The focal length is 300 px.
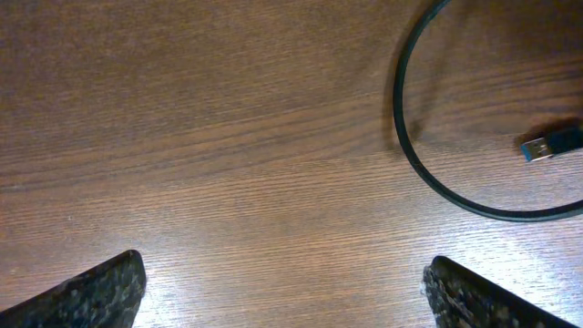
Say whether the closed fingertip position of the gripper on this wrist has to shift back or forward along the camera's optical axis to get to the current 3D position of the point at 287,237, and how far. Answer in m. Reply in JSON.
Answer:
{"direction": "forward", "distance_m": 0.112}

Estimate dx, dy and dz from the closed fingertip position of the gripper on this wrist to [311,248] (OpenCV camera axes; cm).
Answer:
(1.4, 2.5, 11.3)

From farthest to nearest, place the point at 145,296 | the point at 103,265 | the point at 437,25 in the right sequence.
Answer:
the point at 145,296 → the point at 437,25 → the point at 103,265

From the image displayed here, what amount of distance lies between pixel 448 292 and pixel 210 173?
0.158 meters

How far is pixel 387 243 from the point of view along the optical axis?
206 mm

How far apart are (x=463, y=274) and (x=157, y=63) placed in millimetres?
202

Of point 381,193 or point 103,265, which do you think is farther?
point 381,193

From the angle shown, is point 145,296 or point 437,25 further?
point 145,296

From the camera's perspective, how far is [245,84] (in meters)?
0.193

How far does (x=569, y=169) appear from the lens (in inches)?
7.63

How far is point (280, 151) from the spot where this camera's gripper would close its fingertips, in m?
0.112

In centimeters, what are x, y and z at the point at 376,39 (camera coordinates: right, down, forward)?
(5.3, -7.9, 18.6)

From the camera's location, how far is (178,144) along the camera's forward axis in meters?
0.201

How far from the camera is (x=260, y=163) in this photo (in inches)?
7.90

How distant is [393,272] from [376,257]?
0.055 feet

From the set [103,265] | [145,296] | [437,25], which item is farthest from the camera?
[145,296]

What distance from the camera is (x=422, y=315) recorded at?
8.39 inches

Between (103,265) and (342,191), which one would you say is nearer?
(103,265)

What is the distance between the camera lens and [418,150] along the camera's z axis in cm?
19.6

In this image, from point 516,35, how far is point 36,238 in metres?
0.356

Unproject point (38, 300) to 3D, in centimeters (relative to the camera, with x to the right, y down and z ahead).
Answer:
(-5.4, 2.9, 6.2)

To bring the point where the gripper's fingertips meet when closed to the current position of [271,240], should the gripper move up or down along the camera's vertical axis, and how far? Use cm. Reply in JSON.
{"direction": "down", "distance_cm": 2.0}

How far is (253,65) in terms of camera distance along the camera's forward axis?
0.628ft

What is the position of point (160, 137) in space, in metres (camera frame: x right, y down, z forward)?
(-0.089, -0.019, 0.201)

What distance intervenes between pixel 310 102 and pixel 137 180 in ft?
0.431

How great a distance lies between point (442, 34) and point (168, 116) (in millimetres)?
185

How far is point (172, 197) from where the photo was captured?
20.7 centimetres
